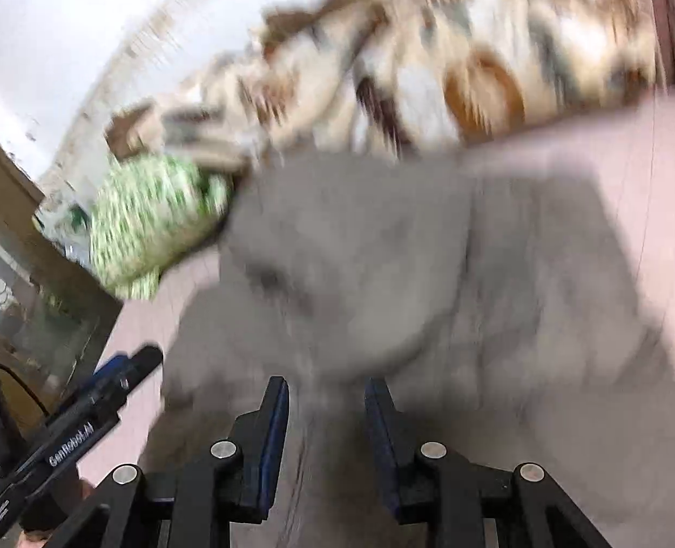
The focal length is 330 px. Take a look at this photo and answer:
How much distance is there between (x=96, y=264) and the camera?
693 mm

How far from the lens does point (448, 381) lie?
0.196 metres

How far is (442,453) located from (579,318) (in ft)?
0.510

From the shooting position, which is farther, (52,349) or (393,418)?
(52,349)

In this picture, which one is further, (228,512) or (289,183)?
(289,183)

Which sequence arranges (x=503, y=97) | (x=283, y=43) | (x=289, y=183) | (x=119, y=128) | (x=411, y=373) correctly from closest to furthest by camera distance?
(x=411, y=373), (x=289, y=183), (x=503, y=97), (x=283, y=43), (x=119, y=128)

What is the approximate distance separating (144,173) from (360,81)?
0.425 metres

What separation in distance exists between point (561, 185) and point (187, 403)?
0.417 meters

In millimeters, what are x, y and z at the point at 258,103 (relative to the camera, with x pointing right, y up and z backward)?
(-123, 277, -477)

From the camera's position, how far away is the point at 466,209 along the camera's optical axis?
0.227 meters

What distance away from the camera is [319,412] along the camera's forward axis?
0.244 metres

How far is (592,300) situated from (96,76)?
1183 millimetres

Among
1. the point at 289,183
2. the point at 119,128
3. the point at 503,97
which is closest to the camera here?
the point at 289,183

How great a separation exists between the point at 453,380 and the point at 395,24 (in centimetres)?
48.2

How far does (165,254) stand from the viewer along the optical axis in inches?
25.21

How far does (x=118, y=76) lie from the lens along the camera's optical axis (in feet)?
2.215

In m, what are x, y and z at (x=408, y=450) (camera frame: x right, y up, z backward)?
(0.019, -0.045, -0.076)

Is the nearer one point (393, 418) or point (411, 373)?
point (393, 418)

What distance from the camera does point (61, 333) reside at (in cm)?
88.1

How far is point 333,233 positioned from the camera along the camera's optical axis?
25.3 cm

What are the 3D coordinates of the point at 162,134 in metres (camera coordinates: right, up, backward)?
(-0.309, 0.258, -0.502)

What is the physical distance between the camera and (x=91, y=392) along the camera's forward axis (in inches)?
5.30

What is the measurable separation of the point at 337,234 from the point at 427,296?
0.284 ft
